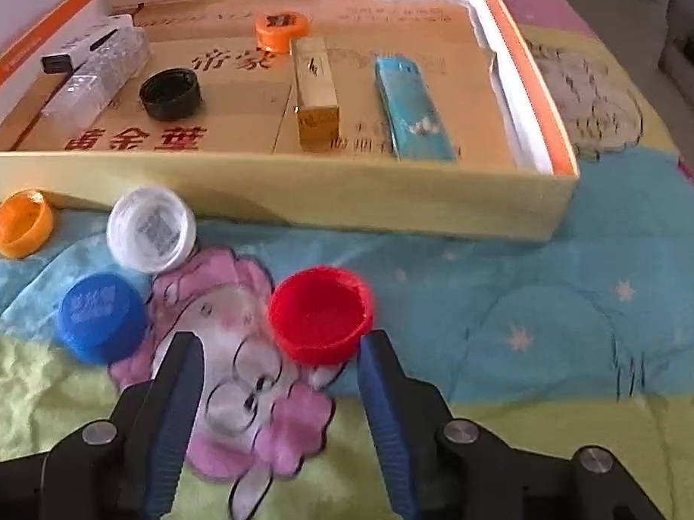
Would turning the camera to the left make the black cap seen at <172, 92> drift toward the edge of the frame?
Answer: no
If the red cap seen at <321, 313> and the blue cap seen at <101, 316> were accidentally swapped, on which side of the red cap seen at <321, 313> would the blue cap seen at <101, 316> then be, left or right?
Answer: right
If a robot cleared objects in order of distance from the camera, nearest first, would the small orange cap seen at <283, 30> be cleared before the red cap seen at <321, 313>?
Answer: no
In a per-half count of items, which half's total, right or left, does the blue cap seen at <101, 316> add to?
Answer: left
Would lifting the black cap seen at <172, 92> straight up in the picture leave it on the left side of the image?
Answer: yes
